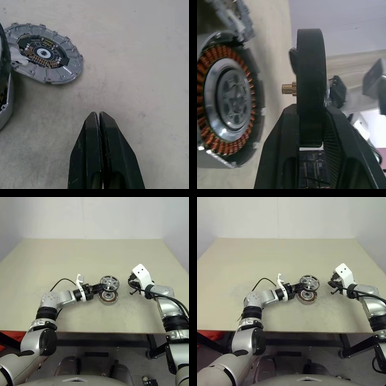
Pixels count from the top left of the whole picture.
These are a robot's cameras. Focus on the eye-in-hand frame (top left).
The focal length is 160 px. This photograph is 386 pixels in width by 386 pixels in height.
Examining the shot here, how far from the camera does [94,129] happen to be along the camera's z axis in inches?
3.01

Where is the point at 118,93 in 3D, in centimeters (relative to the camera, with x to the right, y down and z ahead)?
(2.5, -0.1, 16.7)

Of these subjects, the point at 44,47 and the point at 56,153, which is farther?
the point at 44,47

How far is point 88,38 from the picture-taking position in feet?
0.635

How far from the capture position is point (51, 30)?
175 mm

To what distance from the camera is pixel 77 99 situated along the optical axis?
0.147 m

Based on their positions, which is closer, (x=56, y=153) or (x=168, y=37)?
(x=56, y=153)

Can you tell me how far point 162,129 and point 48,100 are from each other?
0.117 m

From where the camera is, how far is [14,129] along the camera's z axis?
11.3cm

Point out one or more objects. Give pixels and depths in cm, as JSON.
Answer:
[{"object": "lid", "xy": [44, 53], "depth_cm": 15.3}]

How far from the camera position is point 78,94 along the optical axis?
150 mm

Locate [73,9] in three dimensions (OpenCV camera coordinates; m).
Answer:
(-0.029, -0.120, 0.214)

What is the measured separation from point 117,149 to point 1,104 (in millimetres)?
89

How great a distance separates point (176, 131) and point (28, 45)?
6.91 inches

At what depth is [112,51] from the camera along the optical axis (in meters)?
0.195

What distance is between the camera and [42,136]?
4.67 inches

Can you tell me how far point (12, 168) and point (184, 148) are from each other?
156 millimetres
